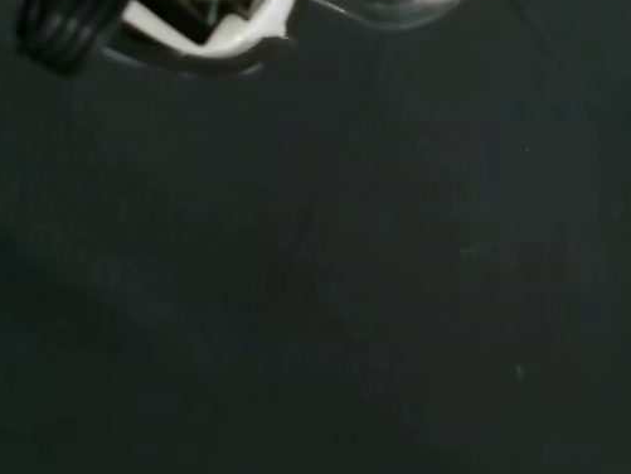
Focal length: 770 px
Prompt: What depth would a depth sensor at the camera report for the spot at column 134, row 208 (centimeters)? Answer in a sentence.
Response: I'd say 35.1 cm.

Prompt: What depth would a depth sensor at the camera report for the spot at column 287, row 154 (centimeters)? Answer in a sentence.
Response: I'd say 42.3 cm.

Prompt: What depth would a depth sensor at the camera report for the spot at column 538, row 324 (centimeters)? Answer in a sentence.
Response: I'd say 55.2 cm.

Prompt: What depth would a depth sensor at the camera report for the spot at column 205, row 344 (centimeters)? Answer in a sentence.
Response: I'd say 35.8 cm.

